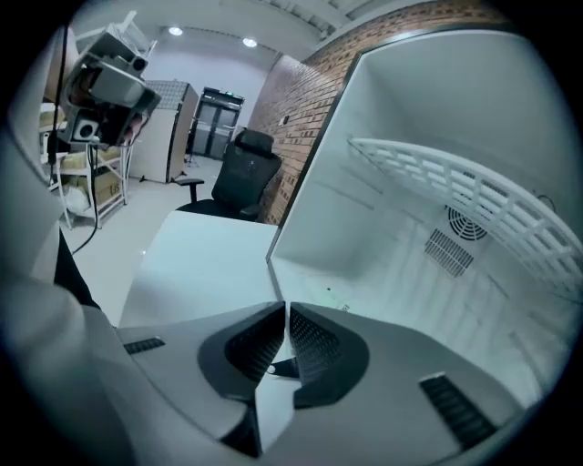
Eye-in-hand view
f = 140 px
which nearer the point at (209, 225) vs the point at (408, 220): the point at (408, 220)
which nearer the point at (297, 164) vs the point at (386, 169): the point at (386, 169)
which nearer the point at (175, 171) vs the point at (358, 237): the point at (358, 237)
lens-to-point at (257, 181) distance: 105.5 centimeters
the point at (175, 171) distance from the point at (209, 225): 290.6 centimeters
